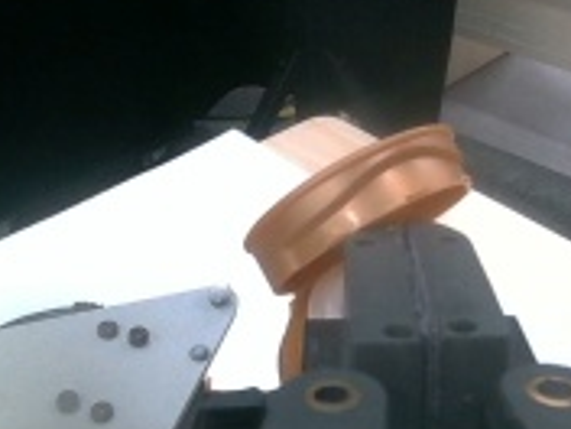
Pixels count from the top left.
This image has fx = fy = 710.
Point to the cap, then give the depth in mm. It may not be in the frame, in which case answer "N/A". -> 358,209, 141 mm
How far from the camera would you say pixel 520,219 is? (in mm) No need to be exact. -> 532 mm
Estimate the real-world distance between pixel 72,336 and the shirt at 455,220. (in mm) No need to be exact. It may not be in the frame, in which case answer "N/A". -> N/A
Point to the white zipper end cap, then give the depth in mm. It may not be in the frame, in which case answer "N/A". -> N/A
